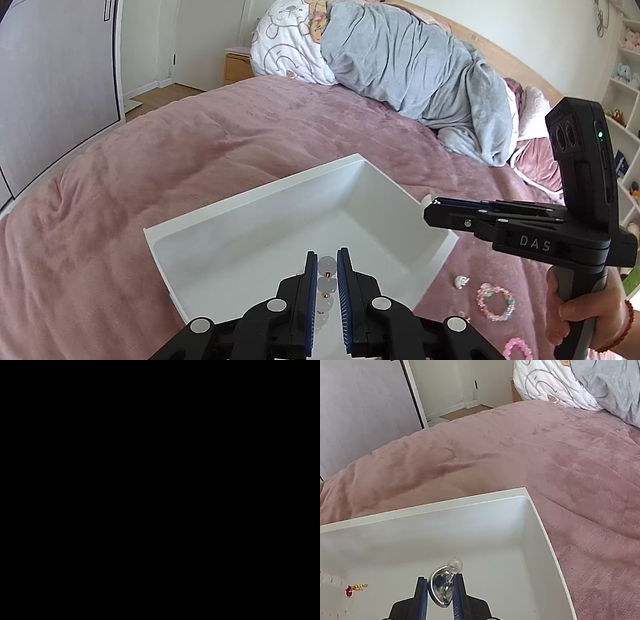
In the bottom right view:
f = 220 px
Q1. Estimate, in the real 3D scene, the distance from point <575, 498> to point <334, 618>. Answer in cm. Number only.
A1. 45.0

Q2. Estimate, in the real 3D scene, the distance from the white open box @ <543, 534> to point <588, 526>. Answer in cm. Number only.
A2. 16.9

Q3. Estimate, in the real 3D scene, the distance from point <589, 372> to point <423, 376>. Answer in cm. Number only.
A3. 187.9

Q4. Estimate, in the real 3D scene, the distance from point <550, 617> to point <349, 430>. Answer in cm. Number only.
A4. 165.3

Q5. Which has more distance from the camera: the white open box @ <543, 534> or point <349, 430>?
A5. point <349, 430>

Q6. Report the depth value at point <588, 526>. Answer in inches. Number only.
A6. 13.2

